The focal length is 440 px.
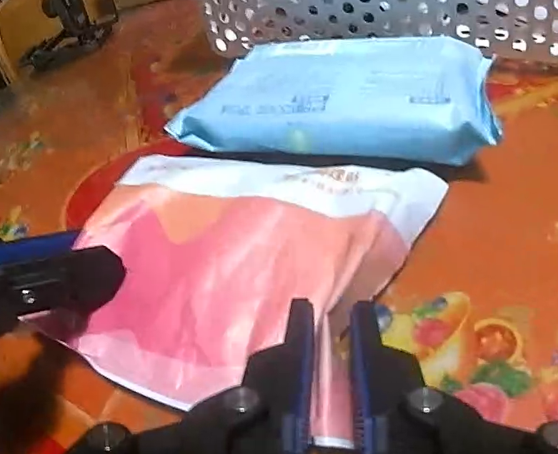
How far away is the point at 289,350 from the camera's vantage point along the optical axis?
0.344ft

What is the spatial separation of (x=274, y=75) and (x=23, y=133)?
0.27 meters

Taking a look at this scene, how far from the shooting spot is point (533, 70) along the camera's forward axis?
0.23 meters

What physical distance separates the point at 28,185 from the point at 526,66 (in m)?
0.34

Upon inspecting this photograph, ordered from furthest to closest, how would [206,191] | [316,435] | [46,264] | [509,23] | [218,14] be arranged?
[218,14] > [509,23] > [206,191] > [46,264] > [316,435]

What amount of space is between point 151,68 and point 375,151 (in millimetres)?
269

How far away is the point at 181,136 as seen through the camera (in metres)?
0.22

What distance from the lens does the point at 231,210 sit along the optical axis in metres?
0.16

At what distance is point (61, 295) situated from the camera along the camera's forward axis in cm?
13.6

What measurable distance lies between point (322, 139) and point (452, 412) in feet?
0.43

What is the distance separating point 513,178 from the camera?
0.558 feet

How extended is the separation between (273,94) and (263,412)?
0.502 ft

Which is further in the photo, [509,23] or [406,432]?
[509,23]

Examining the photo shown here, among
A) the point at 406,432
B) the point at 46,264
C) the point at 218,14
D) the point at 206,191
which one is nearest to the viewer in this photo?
the point at 406,432

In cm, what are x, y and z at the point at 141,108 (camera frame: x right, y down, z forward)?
(-10.5, -8.7, 30.9)

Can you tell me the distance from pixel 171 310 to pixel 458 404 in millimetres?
100

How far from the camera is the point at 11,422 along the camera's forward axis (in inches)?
5.63

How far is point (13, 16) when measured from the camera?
0.53 metres

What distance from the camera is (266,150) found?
20.0 centimetres

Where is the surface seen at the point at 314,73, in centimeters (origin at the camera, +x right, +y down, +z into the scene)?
(1.7, -7.5, 20.5)

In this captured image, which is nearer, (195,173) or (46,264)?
(46,264)

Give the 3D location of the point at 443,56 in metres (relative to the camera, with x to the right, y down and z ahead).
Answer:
(0.080, -0.084, 0.193)

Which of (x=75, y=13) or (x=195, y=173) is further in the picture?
(x=75, y=13)
